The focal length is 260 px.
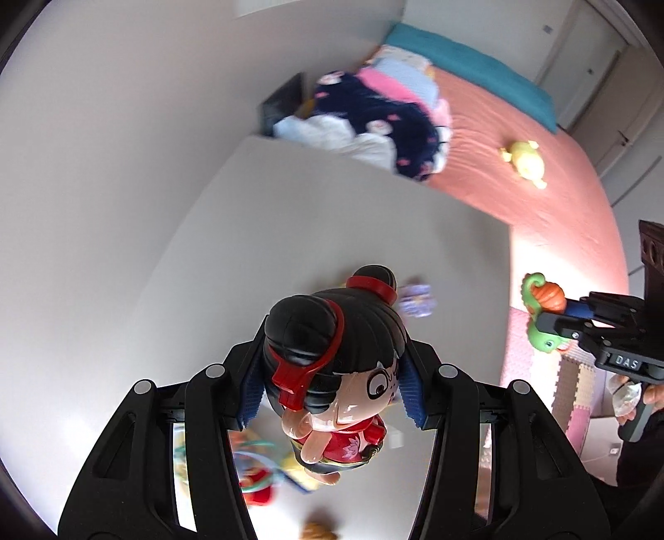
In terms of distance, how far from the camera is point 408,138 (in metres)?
0.47

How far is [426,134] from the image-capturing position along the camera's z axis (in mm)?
475

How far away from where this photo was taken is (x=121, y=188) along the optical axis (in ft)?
0.61

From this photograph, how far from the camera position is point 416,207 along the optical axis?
35.3cm

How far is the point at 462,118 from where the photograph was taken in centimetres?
96.3

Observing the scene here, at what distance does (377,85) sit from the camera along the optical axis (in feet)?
1.55

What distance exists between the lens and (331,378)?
0.252 feet

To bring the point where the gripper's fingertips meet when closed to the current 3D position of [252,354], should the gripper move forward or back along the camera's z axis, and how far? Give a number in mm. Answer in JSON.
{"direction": "back", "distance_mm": 42}

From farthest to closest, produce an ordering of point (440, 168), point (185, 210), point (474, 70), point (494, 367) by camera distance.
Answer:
point (474, 70)
point (440, 168)
point (185, 210)
point (494, 367)

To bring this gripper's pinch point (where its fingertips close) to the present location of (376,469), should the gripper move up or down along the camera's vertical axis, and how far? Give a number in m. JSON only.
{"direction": "down", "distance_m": 0.187}

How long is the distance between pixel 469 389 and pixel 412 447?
0.777 ft

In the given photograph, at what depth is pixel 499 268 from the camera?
32.8 cm

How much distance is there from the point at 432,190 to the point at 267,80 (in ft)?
1.12

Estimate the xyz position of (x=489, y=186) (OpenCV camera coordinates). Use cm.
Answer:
(57.6, -30.4, 78.9)

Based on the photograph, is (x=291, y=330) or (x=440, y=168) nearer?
(x=291, y=330)

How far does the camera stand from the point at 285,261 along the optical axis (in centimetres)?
30.2

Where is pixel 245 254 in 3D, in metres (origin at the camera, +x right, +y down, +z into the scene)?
(-0.109, -0.018, 0.301)

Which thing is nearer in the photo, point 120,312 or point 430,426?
point 430,426

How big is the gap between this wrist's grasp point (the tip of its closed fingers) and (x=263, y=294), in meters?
0.17

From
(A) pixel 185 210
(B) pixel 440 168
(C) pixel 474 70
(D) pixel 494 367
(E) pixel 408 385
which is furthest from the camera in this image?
(C) pixel 474 70

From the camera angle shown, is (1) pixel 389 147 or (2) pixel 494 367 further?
(1) pixel 389 147

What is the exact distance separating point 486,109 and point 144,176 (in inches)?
63.96

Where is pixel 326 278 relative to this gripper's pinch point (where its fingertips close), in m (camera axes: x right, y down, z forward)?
(-0.009, -0.024, 0.168)

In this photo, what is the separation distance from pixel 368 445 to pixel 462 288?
0.27 m

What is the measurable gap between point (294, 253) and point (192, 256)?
5.30 inches

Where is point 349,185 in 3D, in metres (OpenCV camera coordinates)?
(0.022, -0.121, 0.357)

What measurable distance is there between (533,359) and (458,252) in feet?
4.07
